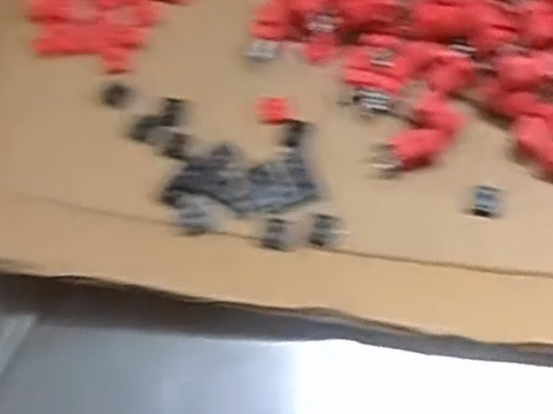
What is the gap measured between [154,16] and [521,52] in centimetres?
18.6

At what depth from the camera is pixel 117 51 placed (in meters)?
0.395

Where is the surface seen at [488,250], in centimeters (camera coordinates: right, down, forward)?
(9.2, 1.9, 33.6)

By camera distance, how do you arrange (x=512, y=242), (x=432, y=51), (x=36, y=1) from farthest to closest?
(x=36, y=1) > (x=432, y=51) > (x=512, y=242)

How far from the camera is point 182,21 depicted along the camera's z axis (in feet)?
1.338

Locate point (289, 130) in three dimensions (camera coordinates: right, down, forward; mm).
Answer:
(6, -36, 370)

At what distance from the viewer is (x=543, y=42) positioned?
1.178 ft

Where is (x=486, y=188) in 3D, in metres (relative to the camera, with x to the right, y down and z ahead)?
(0.094, -0.008, 0.347)

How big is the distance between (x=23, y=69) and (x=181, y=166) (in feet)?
0.362

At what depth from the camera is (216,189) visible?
35.5 cm

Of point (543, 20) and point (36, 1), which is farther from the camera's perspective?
point (36, 1)

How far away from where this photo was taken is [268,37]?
0.390 meters

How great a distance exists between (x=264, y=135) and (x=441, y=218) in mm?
90

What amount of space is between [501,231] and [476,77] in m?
0.075

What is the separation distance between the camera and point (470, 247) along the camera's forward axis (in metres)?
0.338

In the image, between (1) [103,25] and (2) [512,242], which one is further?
(1) [103,25]

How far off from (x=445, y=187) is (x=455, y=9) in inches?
3.60

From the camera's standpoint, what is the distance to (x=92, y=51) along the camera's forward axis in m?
0.398

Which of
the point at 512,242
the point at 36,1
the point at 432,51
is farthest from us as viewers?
the point at 36,1

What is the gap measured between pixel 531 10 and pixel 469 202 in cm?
10.3

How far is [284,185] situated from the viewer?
35.7 cm

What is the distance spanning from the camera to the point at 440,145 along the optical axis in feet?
1.167
